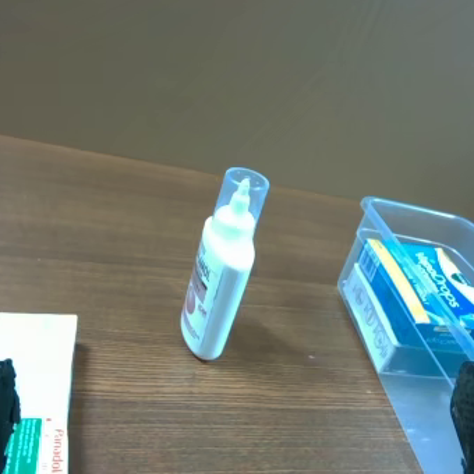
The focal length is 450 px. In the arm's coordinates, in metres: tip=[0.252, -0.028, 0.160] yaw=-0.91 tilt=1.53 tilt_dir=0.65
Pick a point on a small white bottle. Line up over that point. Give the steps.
Small white bottle: pixel (226, 255)
Where the gripper would land: below the image
Error right in the image ≈ 0.015 m
Error up in the image ≈ 0.174 m
Image right, in the arm's axes = (cos(yaw), sin(yaw)) = (cos(-0.91), sin(-0.91)) = (0.614, -0.790)
Image up, in the arm's axes = (-sin(yaw), cos(yaw)) = (0.790, 0.614)
Move = error right × image right + error up × image up = 0.015 × (0.614, -0.790) + 0.174 × (0.790, 0.614) = (0.147, 0.095) m
Target = tip + move = (0.252, -0.028) + (0.147, 0.095) = (0.399, 0.067) m
Length of the move = √(0.147² + 0.095²) = 0.175 m
Lined up before the move (within 0.02 m)? 0.175 ≥ 0.02, so no
